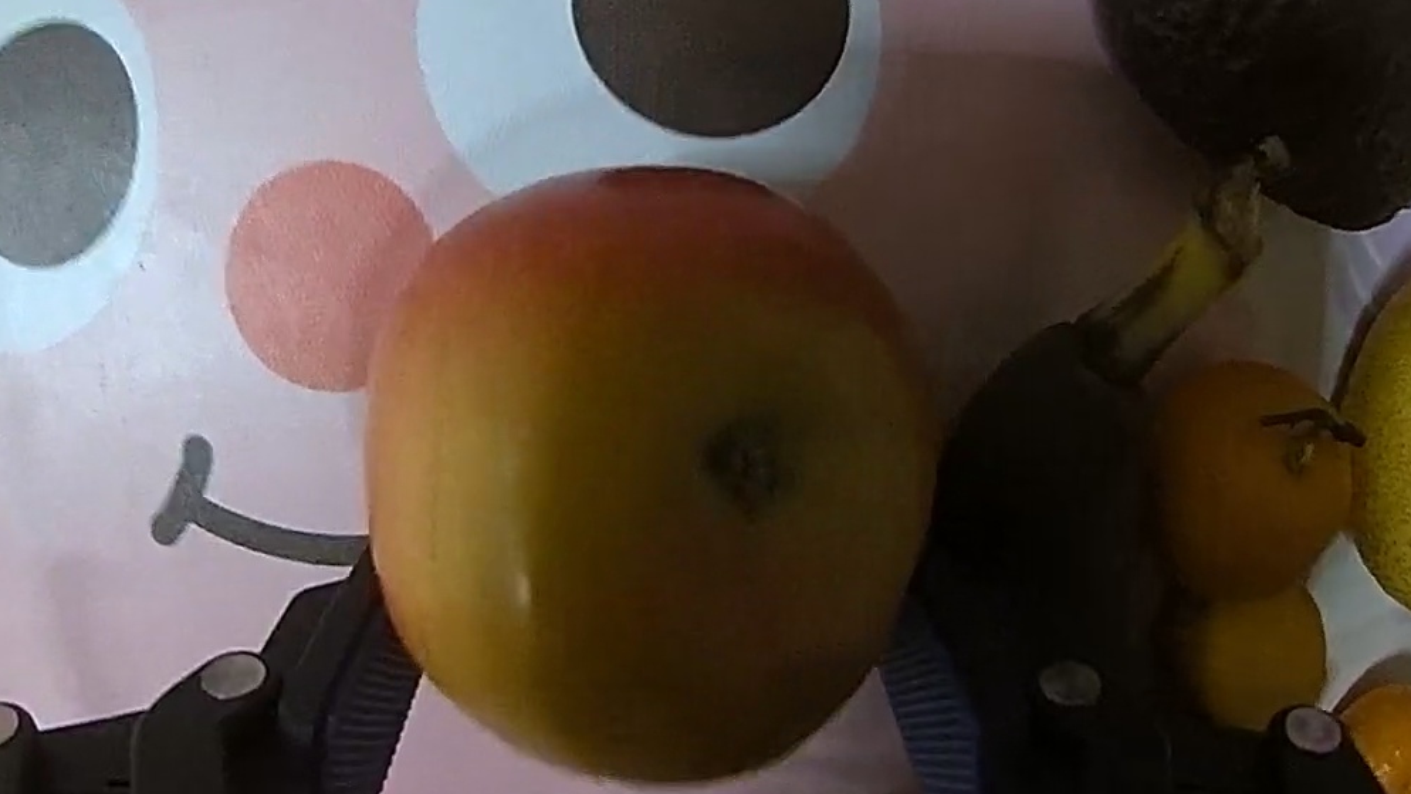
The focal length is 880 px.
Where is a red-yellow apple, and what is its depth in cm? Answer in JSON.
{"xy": [656, 419], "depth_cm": 6.9}
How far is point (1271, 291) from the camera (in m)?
0.13
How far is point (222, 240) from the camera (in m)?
0.12
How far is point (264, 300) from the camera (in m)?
0.12
